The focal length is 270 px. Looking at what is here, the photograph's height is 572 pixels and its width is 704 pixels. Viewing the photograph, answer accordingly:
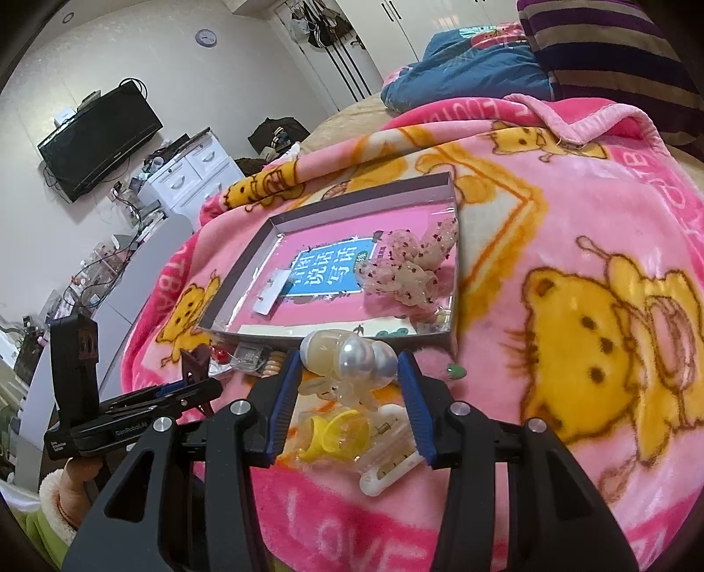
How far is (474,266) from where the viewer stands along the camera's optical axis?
24.1 cm

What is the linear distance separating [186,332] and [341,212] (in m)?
0.327

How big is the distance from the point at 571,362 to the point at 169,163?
5.479ft

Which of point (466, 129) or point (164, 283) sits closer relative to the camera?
point (466, 129)

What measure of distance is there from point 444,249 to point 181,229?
136.5cm

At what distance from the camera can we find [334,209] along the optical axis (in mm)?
390

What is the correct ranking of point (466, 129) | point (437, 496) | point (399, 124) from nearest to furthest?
point (437, 496), point (466, 129), point (399, 124)

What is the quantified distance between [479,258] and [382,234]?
127 millimetres

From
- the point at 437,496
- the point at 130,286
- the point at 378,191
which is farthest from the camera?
the point at 130,286

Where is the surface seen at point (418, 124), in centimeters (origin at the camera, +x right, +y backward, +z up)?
(13.3, -44.6, 32.5)

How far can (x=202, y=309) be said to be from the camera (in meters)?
0.421

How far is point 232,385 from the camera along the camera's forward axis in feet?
0.898

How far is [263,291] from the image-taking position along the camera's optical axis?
343mm

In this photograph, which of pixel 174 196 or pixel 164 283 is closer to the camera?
pixel 164 283

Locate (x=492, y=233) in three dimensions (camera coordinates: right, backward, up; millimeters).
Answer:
(149, -253, 60)

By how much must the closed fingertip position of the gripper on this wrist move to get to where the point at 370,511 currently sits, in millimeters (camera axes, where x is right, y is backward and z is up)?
(12, -10, -114)

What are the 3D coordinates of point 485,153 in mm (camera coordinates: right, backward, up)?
(211, -347, 215)

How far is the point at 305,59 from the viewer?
2334 millimetres

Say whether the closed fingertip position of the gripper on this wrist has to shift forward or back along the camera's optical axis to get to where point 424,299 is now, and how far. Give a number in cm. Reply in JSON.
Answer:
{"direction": "forward", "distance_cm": 7.0}

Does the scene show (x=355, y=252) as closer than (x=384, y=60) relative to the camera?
Yes

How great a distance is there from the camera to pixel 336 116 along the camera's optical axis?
1.220 meters

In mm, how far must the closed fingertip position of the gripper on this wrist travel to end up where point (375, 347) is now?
22

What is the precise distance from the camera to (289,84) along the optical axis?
2307 millimetres

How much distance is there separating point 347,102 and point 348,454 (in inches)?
139.97

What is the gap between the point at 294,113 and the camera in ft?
7.930

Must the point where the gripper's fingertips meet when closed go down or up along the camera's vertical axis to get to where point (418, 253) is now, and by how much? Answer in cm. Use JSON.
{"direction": "up", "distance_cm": 7.1}

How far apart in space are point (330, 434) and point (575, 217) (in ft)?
0.999
